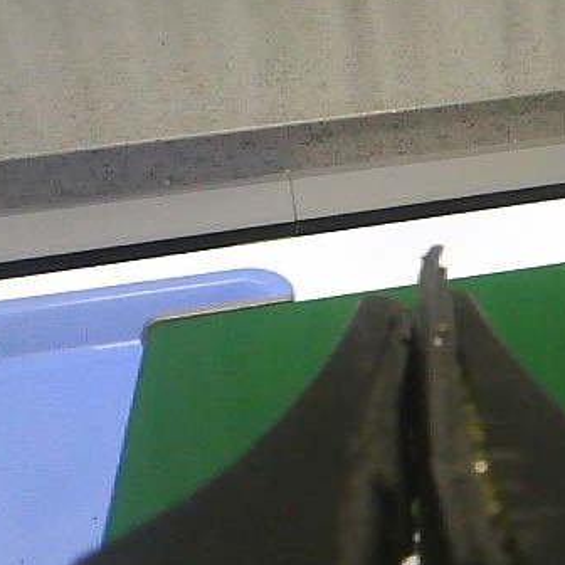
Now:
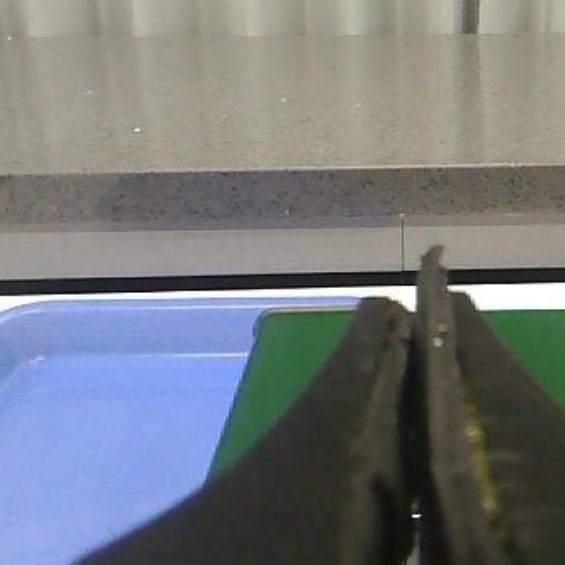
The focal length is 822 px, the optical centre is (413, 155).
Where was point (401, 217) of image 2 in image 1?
[286, 173]
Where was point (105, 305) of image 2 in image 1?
out of view
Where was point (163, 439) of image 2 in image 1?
[65, 452]
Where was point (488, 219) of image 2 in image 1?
[375, 165]
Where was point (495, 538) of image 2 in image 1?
on the gripper
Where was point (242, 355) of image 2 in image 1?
[138, 342]
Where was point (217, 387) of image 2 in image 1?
[116, 383]
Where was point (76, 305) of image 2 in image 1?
out of view
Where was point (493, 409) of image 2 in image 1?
on the gripper
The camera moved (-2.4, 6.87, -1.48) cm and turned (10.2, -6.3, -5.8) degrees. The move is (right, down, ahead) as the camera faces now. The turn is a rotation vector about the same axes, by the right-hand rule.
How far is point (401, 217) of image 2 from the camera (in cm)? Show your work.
Match in image 1: (286, 173)
Lens distortion: small
Corrected for the turn = (286, 173) rotated by (-10.2, 6.3, 5.8) degrees = (367, 312)
Shift in y = 312 − 217 = 95 px
Pixels from centre = 312 − 155 = 157 px
Depth = (focal length × move down − pixels from centre × move ahead) ÷ shift = (822 × 6.87 − 157 × (-1.48)) ÷ 95 = (5647.14 − (-232.36)) ÷ 95 = 5879.5 ÷ 95 = 61.9 cm
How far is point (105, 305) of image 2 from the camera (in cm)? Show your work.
Match in image 1: out of view, so can't triangulate
Estimated depth ≈ 53.7 cm
